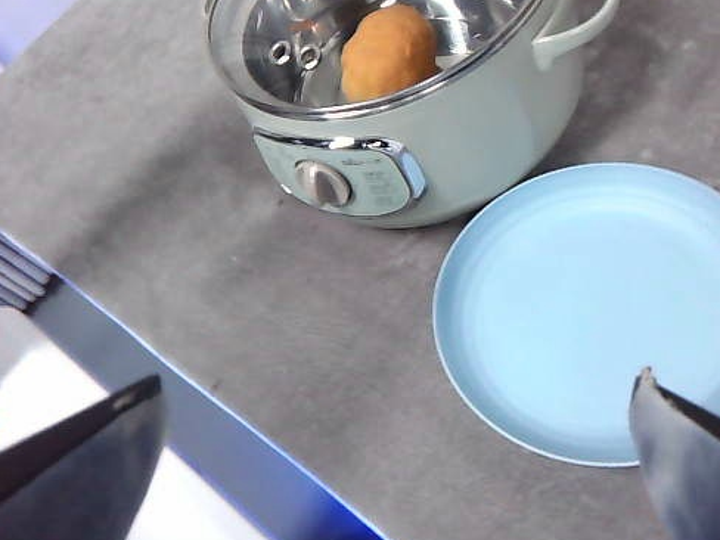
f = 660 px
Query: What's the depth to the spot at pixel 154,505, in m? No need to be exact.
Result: 0.45 m
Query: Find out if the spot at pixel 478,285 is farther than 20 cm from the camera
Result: yes
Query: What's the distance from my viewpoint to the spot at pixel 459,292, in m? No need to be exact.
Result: 0.44 m
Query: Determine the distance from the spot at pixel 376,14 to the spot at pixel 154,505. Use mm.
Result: 366 mm
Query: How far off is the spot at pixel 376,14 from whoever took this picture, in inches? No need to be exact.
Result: 18 in
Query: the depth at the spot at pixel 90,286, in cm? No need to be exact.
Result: 58 cm
